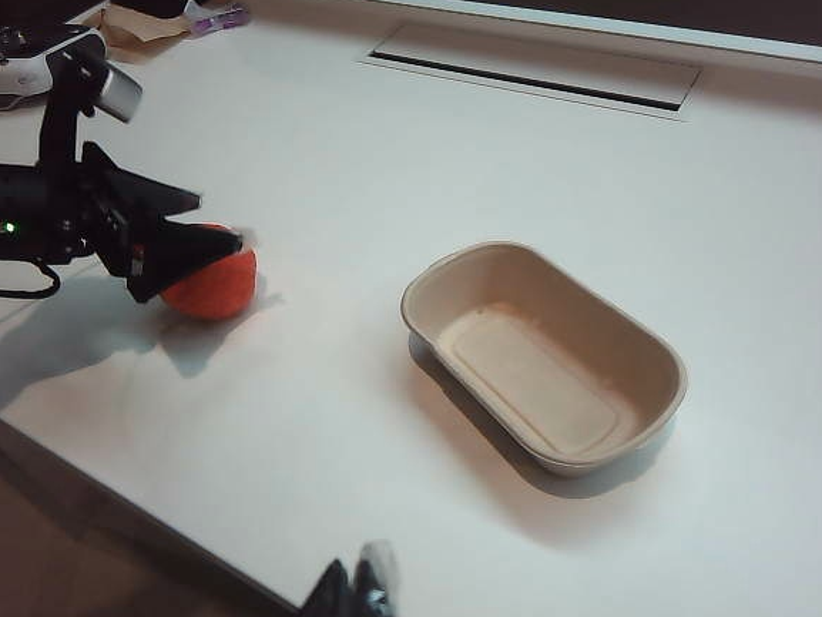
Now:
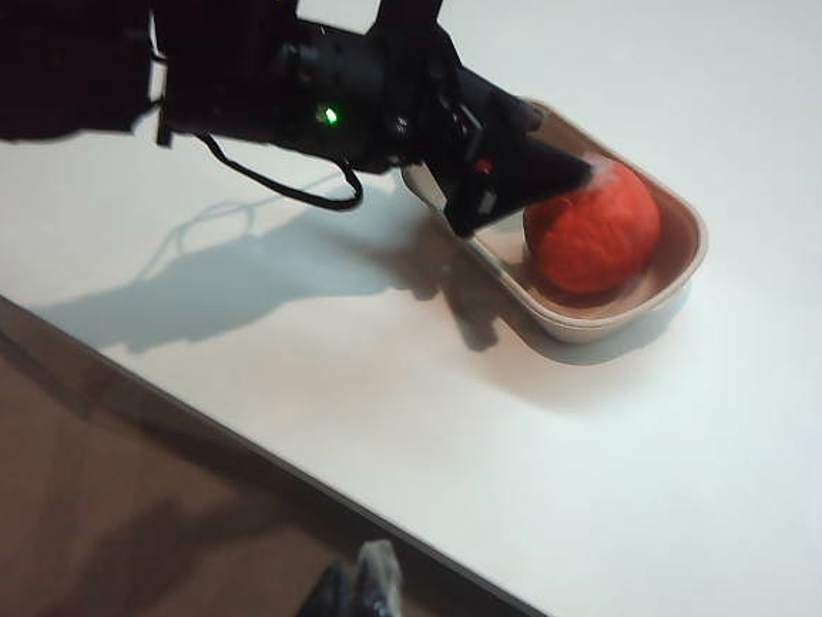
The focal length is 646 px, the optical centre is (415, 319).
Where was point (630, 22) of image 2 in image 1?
[607, 169]
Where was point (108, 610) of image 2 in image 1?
out of view
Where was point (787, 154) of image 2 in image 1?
[757, 291]
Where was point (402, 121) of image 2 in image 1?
moved
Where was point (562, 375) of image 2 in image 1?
[554, 508]
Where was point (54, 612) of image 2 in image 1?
out of view
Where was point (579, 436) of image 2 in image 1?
[572, 572]
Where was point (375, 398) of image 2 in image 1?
[372, 531]
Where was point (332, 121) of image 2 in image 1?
moved
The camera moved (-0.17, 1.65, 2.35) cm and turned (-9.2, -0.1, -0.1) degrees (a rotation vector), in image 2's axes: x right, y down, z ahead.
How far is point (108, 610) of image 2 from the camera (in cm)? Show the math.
Same point in image 1: out of view, so can't triangulate
Depth by eye ≈ 110.0 cm
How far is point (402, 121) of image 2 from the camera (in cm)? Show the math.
Same point in image 1: it moved, so can't triangulate
Depth by eye ≈ 29.4 cm
